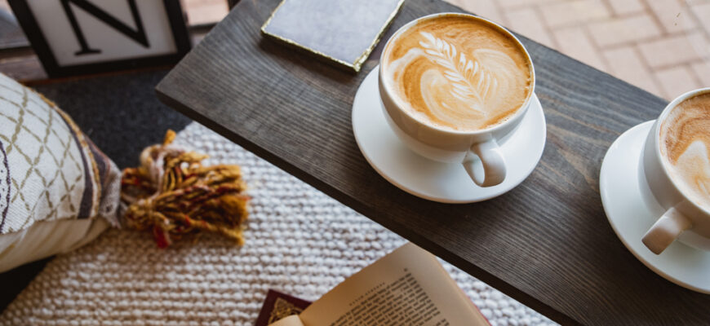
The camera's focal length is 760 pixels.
From where the picture was taken, the white ceramic cup at pixel (449, 140) is about 21 inches away.
From the white saucer at pixel (434, 171) to the white ceramic cup at pixel (449, 140) it is 2 inches.
Seen from the camera, the cup handle at pixel (487, 162) lies at a depth of 21 inches.
By my estimate, the white saucer at pixel (434, 171) is 23 inches from the camera.
The distance from the camera to point (218, 221) is 34 inches.
Along the camera's viewing axis, point (692, 182) is 21 inches out.
The estimated depth of point (404, 187) from the camera is 23 inches.
The distance from point (692, 182) to the cup handle at pixel (487, 162) is 6 inches.
